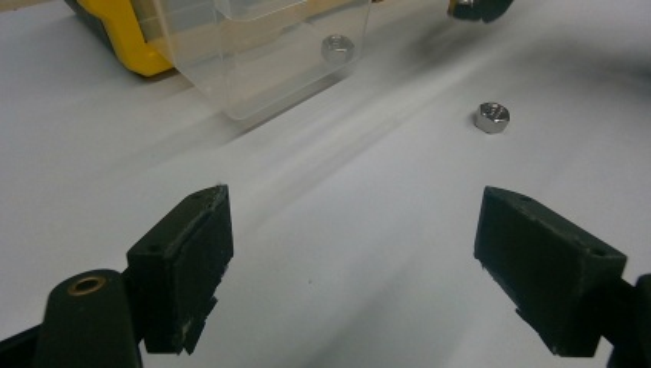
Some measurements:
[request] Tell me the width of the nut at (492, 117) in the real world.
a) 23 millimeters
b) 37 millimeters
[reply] a
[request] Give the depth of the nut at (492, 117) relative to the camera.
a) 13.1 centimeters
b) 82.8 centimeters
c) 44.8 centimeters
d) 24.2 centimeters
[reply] d
